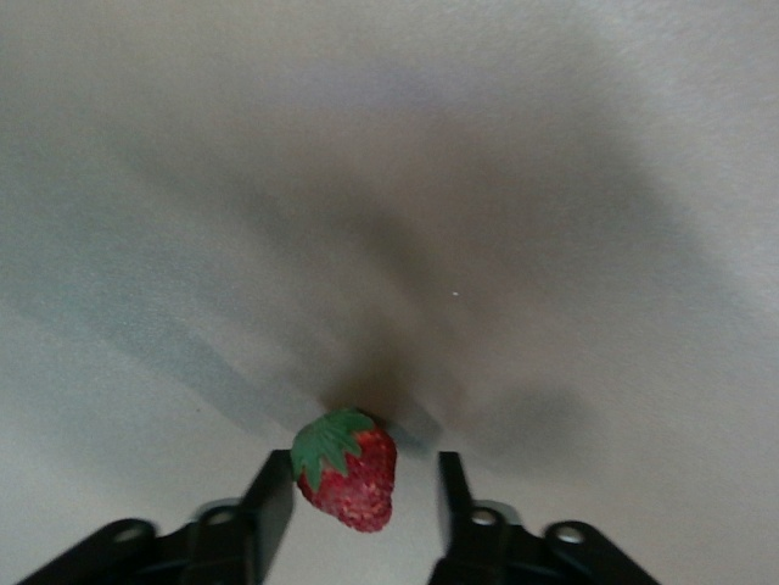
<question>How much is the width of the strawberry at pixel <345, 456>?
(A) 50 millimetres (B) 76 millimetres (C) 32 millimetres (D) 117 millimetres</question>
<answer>C</answer>
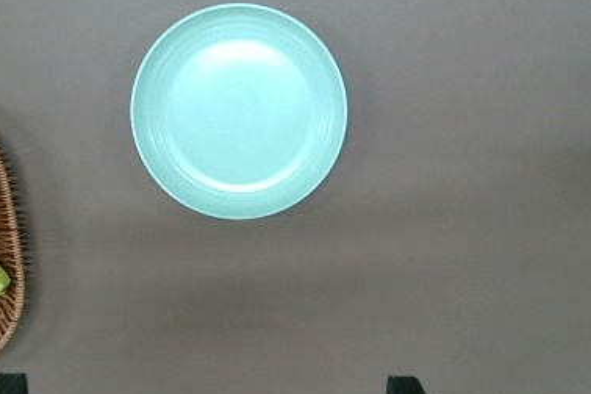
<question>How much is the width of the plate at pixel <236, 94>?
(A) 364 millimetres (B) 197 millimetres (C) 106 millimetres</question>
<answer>B</answer>
